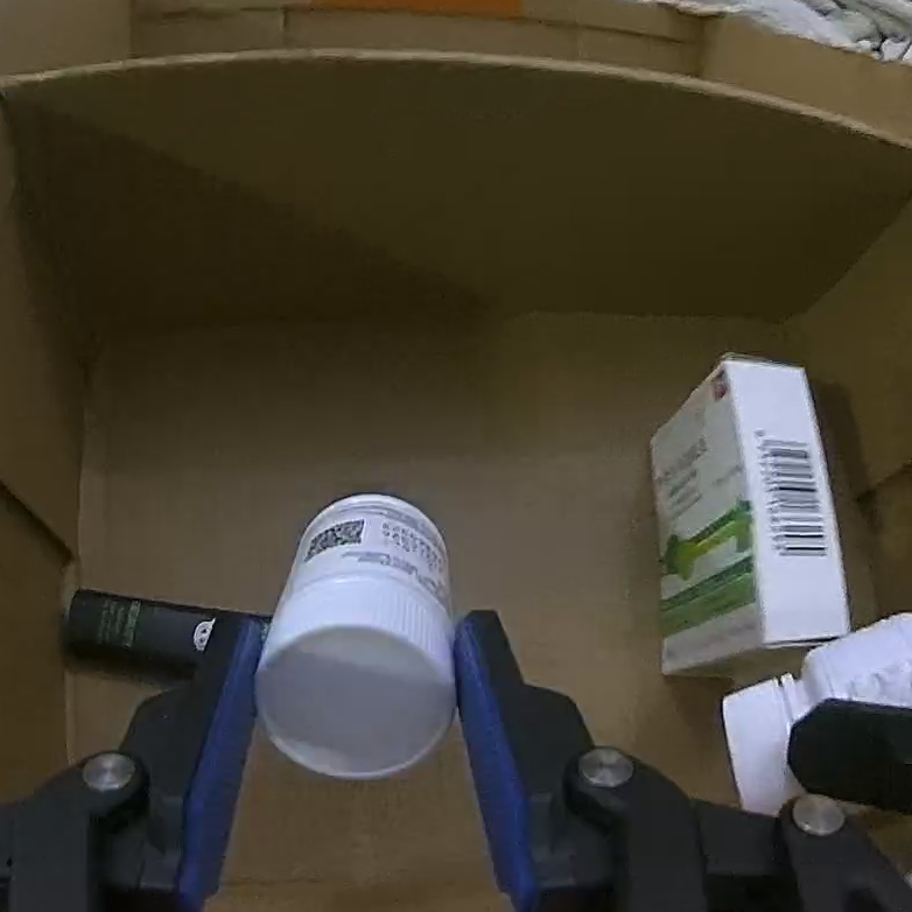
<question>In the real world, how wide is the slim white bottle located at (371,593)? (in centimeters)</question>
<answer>about 3.1 cm</answer>
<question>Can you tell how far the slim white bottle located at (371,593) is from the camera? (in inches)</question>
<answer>about 4.6 in</answer>
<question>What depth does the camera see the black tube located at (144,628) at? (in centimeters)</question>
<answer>about 18.3 cm</answer>
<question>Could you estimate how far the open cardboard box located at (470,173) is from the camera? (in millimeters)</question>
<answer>about 181 mm</answer>
